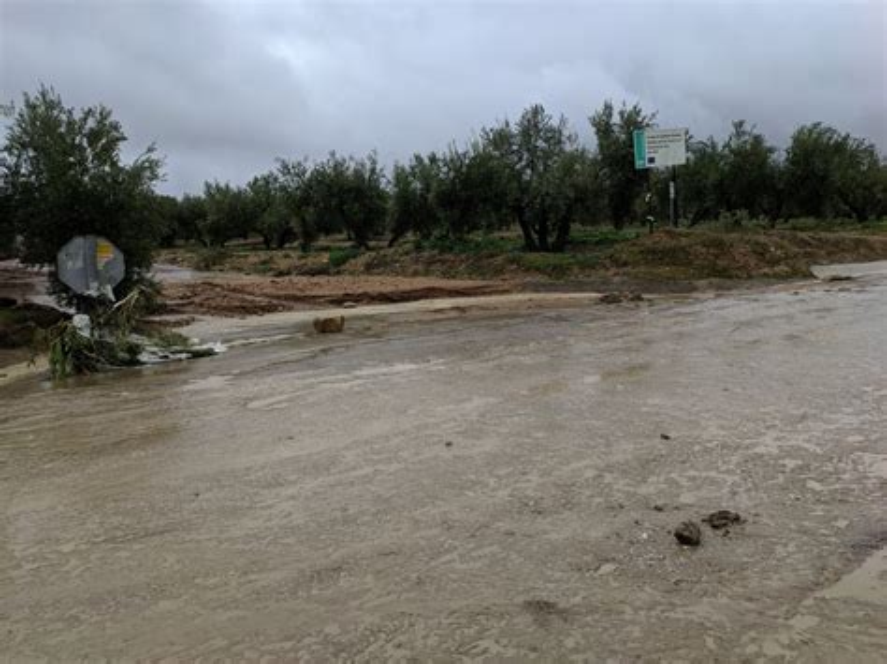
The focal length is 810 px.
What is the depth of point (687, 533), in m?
5.273
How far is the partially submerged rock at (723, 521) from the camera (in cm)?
561.7
